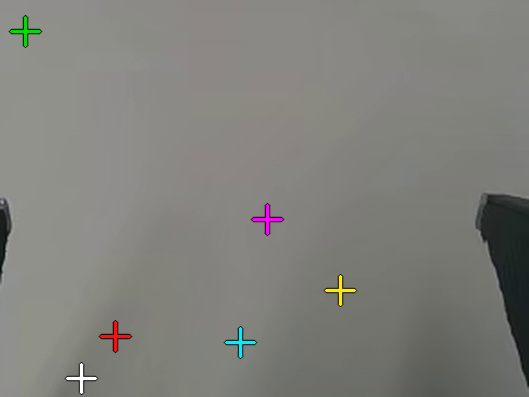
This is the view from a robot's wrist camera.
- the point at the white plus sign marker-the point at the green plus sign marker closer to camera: the point at the white plus sign marker
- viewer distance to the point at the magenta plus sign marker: 0.177 m
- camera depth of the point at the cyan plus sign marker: 0.156 m
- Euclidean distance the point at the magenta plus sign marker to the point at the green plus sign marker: 0.133 m
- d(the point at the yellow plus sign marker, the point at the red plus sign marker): 0.052 m
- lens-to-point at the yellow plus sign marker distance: 0.160 m
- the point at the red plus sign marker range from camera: 0.161 m
